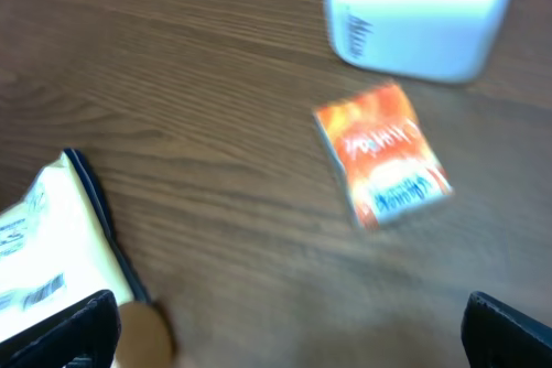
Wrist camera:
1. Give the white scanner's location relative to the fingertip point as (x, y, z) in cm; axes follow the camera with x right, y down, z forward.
6.8, -11.9, 10.3
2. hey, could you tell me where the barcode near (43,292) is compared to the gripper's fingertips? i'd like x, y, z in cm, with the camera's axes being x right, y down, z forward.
-14.7, 3.3, 11.8
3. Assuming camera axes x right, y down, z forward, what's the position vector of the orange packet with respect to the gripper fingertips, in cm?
5.5, -3.7, 9.1
